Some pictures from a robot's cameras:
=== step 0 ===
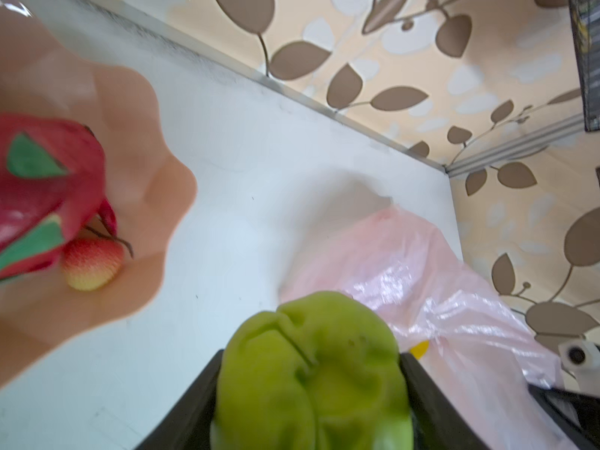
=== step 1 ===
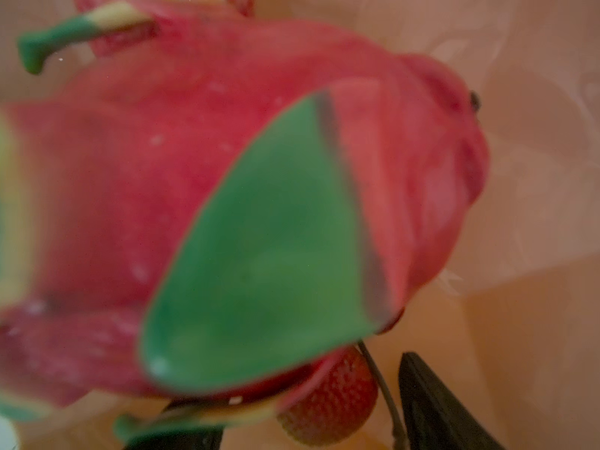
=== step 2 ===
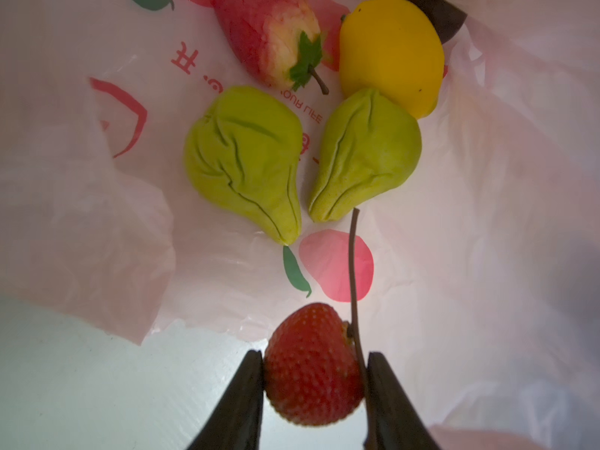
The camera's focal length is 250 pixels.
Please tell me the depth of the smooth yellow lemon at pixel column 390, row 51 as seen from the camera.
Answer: Roughly 16.4cm from the viewpoint.
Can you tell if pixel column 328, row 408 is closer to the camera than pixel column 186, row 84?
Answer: yes
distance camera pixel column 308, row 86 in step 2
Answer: Approximately 19.6cm.
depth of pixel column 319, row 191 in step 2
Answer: 17.4cm from the camera.
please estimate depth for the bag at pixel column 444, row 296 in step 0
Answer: The bag at pixel column 444, row 296 in step 0 sits about 29.2cm away.
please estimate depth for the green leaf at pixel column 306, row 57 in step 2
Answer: Close to 15.7cm.
